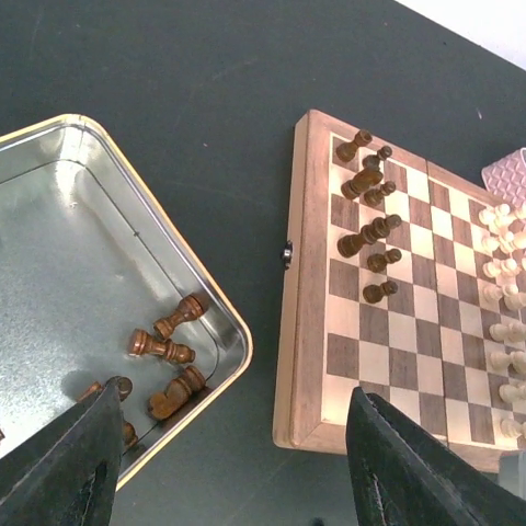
| L/R of the dark pawn at (x=375, y=293) w.r.t. gripper | Right. |
| the board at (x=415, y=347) forward distance from tips along the gripper's pointing direction | 22.0cm. |
| tool tip to the dark pawn at (x=375, y=293) along axis | 22.7cm. |
| the board lateral offset from the fingertips | 14.6cm to the right. |
